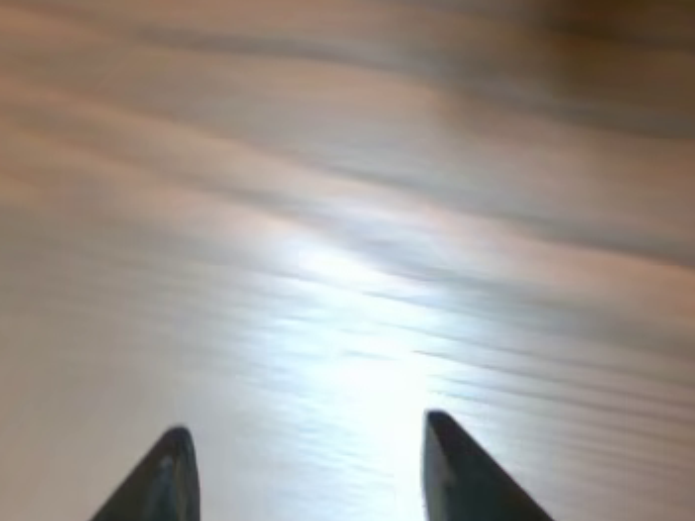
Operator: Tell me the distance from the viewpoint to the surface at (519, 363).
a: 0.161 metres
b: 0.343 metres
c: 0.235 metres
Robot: a: 0.161 metres
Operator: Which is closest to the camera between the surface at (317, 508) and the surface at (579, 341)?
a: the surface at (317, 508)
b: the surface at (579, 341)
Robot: b: the surface at (579, 341)
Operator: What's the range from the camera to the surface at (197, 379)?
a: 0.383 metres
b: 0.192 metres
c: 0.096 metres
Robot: b: 0.192 metres
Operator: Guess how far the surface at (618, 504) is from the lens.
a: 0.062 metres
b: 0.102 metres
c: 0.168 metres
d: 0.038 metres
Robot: c: 0.168 metres
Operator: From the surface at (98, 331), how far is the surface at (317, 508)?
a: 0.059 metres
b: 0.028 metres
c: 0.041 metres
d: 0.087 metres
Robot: d: 0.087 metres
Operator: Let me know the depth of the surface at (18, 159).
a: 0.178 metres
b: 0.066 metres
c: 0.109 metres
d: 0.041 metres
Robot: a: 0.178 metres
